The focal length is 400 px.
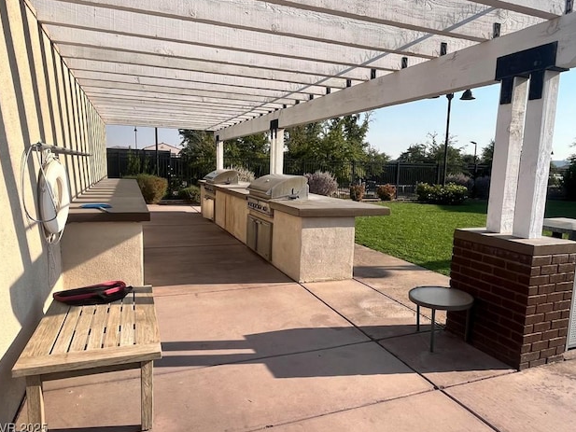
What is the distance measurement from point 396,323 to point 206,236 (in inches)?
213

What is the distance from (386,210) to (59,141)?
13.4 ft

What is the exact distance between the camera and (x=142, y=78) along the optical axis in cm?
643

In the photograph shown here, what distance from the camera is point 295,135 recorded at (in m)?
25.1

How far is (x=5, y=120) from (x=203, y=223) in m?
8.19

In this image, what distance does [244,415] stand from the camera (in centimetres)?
247

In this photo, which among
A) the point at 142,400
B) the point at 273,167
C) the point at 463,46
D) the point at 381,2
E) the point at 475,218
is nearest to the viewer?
the point at 142,400

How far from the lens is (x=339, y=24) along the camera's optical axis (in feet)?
13.8

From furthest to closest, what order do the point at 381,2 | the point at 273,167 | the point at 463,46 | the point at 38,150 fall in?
the point at 273,167
the point at 463,46
the point at 381,2
the point at 38,150

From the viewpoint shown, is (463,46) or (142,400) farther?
(463,46)

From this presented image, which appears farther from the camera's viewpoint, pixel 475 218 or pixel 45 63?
pixel 475 218

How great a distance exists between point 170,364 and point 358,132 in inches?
1122

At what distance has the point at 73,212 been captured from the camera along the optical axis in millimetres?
3904

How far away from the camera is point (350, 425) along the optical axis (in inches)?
94.8

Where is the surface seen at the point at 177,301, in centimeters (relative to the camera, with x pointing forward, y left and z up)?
(448, 124, -96)

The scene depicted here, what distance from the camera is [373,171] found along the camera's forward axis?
21233 millimetres

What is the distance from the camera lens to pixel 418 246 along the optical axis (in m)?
7.95

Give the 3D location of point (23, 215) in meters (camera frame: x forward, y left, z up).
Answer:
(2.61, 1.73, 0.01)

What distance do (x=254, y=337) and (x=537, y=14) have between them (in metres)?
3.53

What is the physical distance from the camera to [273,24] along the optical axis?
156 inches

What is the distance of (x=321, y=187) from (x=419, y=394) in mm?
13714

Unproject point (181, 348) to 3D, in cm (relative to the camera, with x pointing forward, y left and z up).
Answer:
(335, 89, -111)

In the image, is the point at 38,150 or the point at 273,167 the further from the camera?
the point at 273,167
